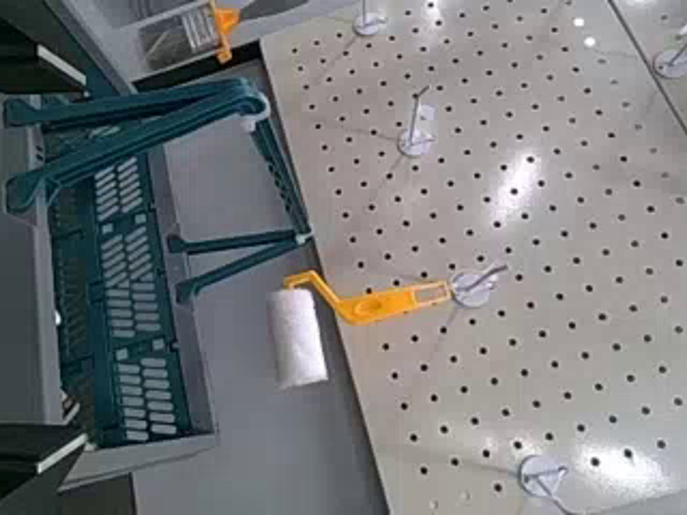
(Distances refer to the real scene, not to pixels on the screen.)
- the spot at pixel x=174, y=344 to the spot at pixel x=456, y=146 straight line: 0.353 meters
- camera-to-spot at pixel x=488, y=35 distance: 0.552 meters
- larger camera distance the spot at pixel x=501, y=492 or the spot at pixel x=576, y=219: the spot at pixel x=576, y=219
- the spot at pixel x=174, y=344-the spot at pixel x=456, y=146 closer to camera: the spot at pixel x=174, y=344
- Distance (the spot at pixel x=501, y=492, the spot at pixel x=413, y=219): 0.268 meters
